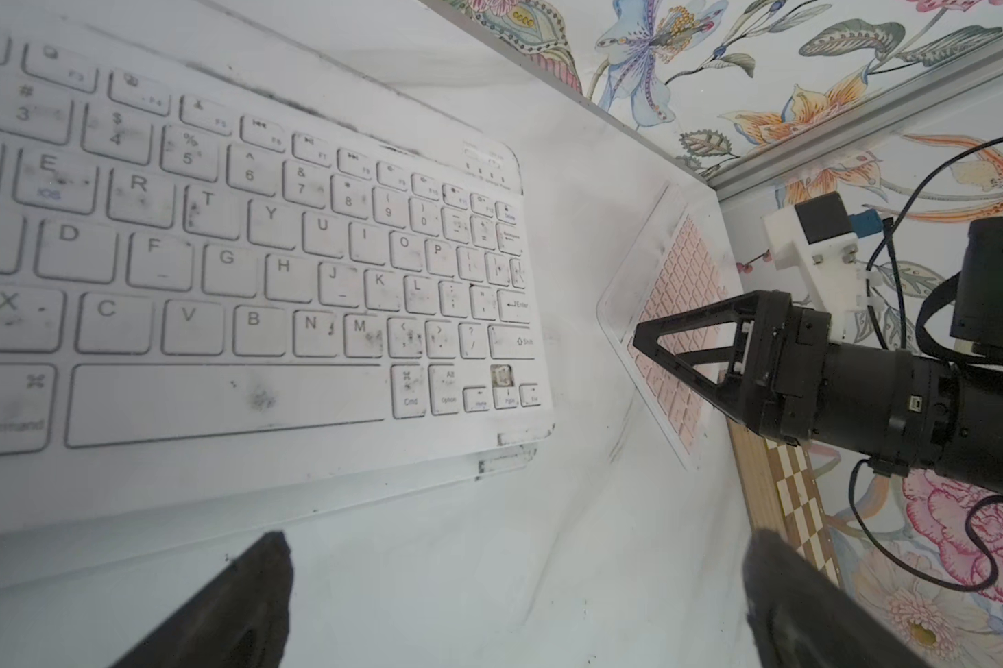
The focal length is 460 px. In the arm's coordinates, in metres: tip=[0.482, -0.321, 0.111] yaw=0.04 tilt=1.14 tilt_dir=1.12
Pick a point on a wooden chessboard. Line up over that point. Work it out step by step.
Wooden chessboard: at (795, 496)
Spot straight below the gripper: (315, 552)
Error right in the picture ≈ 0.418 m
Error up in the picture ≈ 0.039 m
Picture right, in the arm's axes = (cos(yaw), sin(yaw)) = (cos(0.04), sin(0.04)) = (0.999, 0.040)
Picture up, in the arm's axes = (-sin(yaw), cos(yaw)) = (-0.040, 0.999)
Move = error right × picture right + error up × picture up = 0.418 × (0.999, 0.040) + 0.039 × (-0.040, 0.999) = (0.416, 0.056) m
Target = tip + move = (0.482, -0.321) + (0.416, 0.056) = (0.898, -0.265) m
Length of the move = √(0.416² + 0.056²) = 0.420 m
Lined up before moving (within 0.02 m)? 0.420 ≥ 0.02, so no
